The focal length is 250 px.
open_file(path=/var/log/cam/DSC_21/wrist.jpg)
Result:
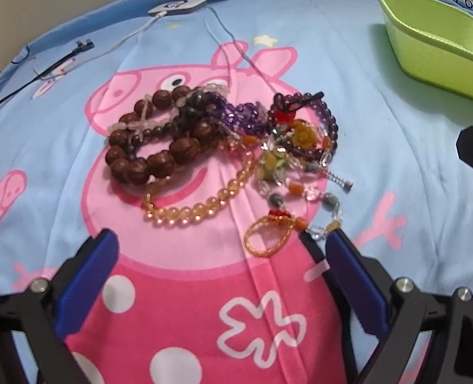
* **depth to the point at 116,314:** 4.8 in
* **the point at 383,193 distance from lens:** 5.2 in
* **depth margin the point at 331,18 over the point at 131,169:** 3.9 in
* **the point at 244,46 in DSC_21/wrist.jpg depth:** 9.0 in
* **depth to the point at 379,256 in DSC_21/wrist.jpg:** 4.5 in
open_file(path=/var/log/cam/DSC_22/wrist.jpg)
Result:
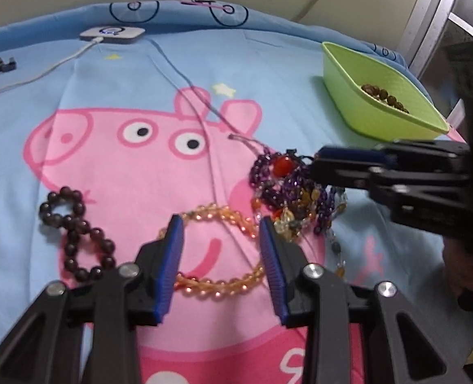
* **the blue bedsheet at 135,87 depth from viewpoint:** 8.8 in
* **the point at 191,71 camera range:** 10.2 in
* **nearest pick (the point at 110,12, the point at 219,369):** the point at 219,369
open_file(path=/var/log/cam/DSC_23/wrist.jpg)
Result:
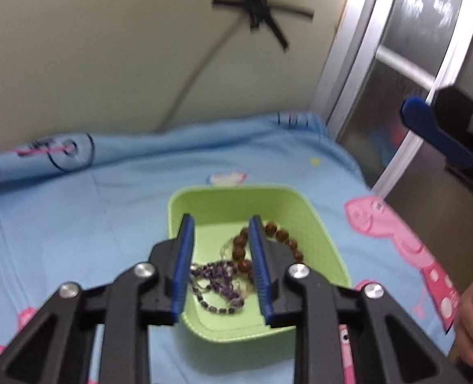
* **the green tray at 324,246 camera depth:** 10.9 in
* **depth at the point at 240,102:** 17.8 in
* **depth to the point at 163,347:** 7.8 in
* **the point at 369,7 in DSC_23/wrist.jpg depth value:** 15.3 in
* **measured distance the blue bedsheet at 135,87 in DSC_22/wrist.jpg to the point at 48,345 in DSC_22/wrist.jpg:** 9.4 in
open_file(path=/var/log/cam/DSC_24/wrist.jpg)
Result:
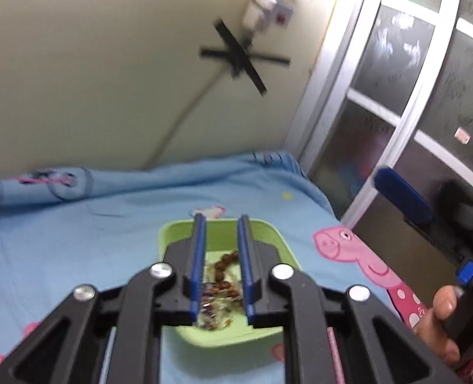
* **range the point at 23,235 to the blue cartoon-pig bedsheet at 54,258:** 2.6 in
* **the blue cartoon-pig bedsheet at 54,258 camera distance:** 10.1 in
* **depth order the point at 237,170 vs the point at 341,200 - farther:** the point at 341,200
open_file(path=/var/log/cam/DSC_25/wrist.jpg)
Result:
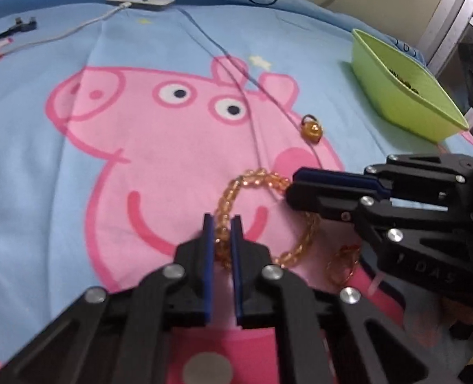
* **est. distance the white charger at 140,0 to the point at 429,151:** 17.1 in
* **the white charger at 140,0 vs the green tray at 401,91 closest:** the green tray
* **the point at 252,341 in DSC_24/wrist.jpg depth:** 10.7 in
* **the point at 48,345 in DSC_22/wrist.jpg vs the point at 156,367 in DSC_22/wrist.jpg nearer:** the point at 48,345 in DSC_22/wrist.jpg
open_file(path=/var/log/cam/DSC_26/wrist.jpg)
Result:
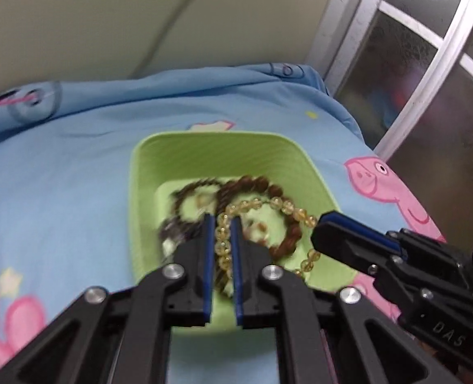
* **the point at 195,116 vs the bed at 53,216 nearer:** the bed at 53,216
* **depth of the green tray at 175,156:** 9.3 in
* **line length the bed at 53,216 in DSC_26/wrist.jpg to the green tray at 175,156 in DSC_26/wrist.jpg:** 5.3 in
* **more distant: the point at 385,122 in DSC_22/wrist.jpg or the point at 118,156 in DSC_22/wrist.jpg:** the point at 385,122 in DSC_22/wrist.jpg
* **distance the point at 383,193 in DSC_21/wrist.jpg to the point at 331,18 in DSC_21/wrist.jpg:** 9.8 in
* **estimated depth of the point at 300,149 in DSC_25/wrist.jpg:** 7.1 in
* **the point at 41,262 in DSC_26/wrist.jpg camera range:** 6.3 in
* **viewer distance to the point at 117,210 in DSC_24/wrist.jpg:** 14.0 in
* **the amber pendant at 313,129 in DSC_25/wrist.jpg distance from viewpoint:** 7.3 in
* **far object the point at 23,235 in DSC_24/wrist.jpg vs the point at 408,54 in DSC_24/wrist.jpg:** the point at 408,54 in DSC_24/wrist.jpg
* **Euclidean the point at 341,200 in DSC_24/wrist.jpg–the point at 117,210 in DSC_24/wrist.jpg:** 22.3 in
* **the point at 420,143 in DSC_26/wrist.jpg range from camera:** 15.8 in
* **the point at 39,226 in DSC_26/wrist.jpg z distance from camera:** 7.0 in
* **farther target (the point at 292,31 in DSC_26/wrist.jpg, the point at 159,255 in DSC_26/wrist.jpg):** the point at 292,31 in DSC_26/wrist.jpg
